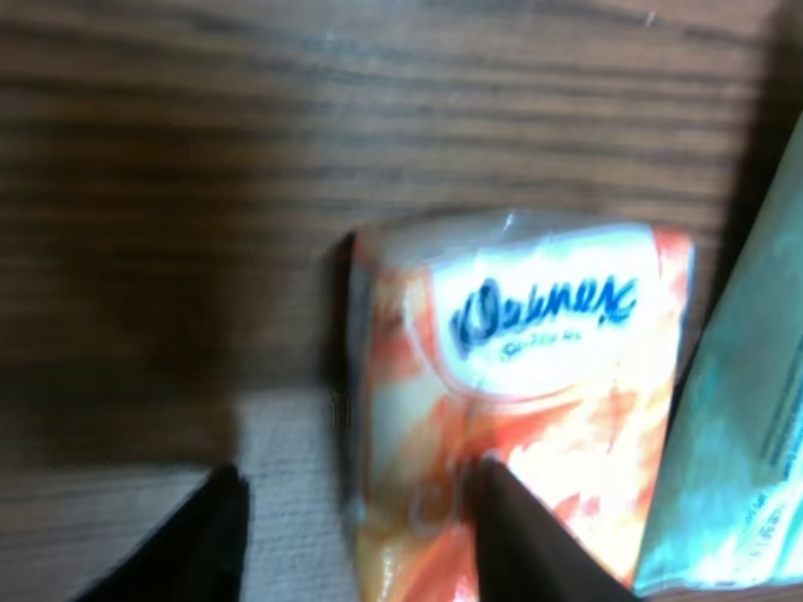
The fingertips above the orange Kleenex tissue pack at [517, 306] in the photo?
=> No.
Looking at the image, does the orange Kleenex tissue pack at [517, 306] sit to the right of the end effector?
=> yes
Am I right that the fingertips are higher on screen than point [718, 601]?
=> Yes.
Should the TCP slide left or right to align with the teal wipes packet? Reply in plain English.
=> The answer is right.
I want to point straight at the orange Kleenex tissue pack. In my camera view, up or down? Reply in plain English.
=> Camera frame says up.
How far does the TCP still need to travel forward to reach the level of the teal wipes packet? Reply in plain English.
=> The teal wipes packet is 0.8 cm ahead.
